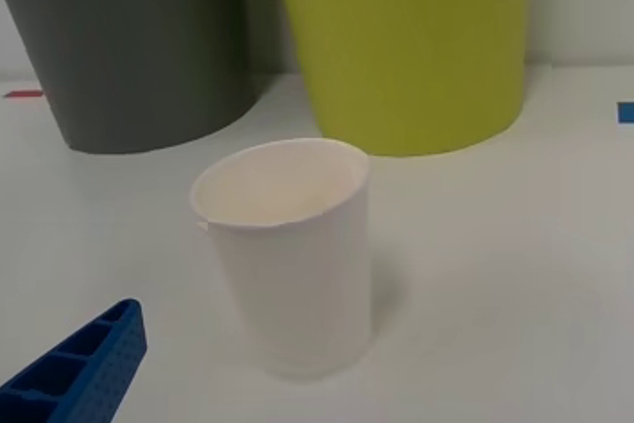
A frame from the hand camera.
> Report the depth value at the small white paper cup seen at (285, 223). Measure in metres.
Approx. 0.249 m.
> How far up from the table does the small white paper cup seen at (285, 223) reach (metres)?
Approx. 0.082 m.
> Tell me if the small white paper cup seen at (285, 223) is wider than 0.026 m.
Yes.
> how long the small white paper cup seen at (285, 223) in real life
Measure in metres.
Approx. 0.097 m.
